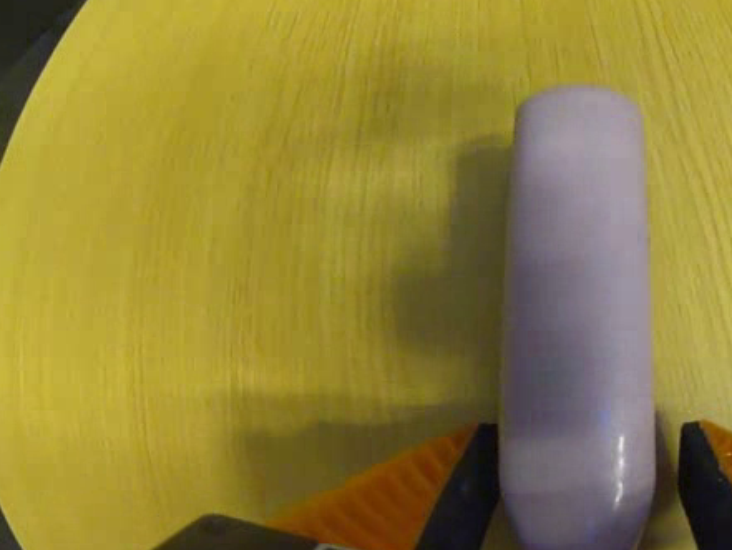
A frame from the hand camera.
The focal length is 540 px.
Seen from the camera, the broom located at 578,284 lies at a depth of 11.6 centimetres.
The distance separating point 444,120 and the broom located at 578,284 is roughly 11.4 centimetres.
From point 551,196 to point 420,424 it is 9.5 centimetres.
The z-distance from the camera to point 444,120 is 20.2 centimetres.
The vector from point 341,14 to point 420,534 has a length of 25.8 centimetres.
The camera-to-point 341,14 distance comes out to 24.7 centimetres.
